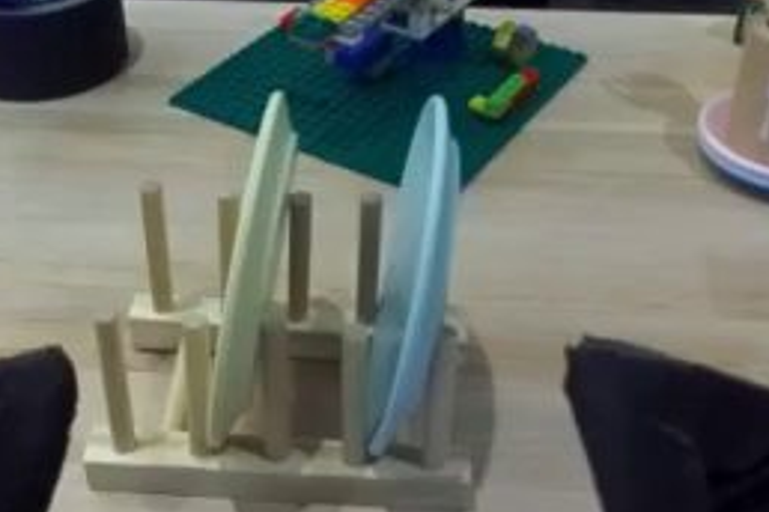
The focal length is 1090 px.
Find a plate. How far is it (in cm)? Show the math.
Position in the image: (409, 317)
Endpoints: (391, 441), (443, 100)
Apparent size = √((443 − 391)² + (441 − 100)²) = 345 px
Actual size ≈ 10.0 cm
Depth = focal length × actual size / apparent size = 1090 × 10.0 / 345 = 31.6 cm
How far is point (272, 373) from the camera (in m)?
0.34
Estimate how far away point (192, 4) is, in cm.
64.2
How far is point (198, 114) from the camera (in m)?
0.55
